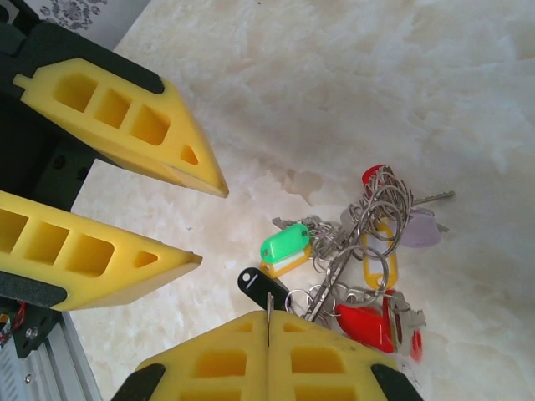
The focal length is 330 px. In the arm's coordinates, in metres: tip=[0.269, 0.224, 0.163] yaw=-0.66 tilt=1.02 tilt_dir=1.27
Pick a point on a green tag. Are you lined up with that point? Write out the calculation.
Green tag: at (292, 240)
Where the gripper would land, going straight down: (384, 350)
Gap right in the image ≈ -0.048 m
Gap up in the image ≈ 0.077 m
Image right, in the arm's axes = (cos(yaw), sin(yaw)) = (cos(-0.66), sin(-0.66)) = (0.790, -0.613)
Image up, in the arm's axes = (-sin(yaw), cos(yaw)) = (0.613, 0.790)
Move = gap right * image right + gap up * image up = -0.048 * (0.790, -0.613) + 0.077 * (0.613, 0.790) = (0.009, 0.090) m
Goal = tip + move = (0.269, 0.224) + (0.009, 0.090) = (0.278, 0.314) m
Length of the move = sqrt(0.009^2 + 0.090^2) = 0.090 m
Lined up (within 0.02 m)? 0.090 >= 0.02, so no
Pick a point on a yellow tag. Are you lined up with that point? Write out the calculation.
Yellow tag: at (372, 265)
Where the gripper would land, going straight down: (384, 350)
Gap right in the image ≈ 0.002 m
Gap up in the image ≈ 0.055 m
Image right, in the arm's axes = (cos(yaw), sin(yaw)) = (cos(-0.66), sin(-0.66)) = (0.790, -0.613)
Image up, in the arm's axes = (-sin(yaw), cos(yaw)) = (0.613, 0.790)
Move = gap right * image right + gap up * image up = 0.002 * (0.790, -0.613) + 0.055 * (0.613, 0.790) = (0.035, 0.042) m
Goal = tip + move = (0.269, 0.224) + (0.035, 0.042) = (0.304, 0.266) m
Length of the move = sqrt(0.035^2 + 0.042^2) = 0.055 m
Lined up (within 0.02 m)? 0.055 >= 0.02, so no
